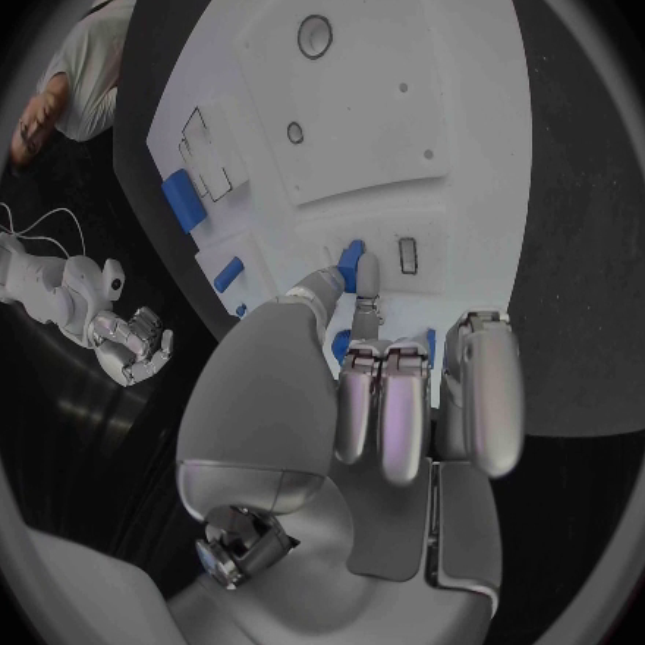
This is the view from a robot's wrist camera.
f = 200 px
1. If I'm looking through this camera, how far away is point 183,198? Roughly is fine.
I'd estimate 18 centimetres.
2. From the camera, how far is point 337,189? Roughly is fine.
12 centimetres, roughly.
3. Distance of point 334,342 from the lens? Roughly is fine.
Looks like 22 centimetres.
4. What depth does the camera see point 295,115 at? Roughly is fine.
Close to 10 centimetres.
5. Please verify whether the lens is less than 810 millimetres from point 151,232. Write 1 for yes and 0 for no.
1
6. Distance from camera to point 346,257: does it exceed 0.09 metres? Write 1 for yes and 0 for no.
1
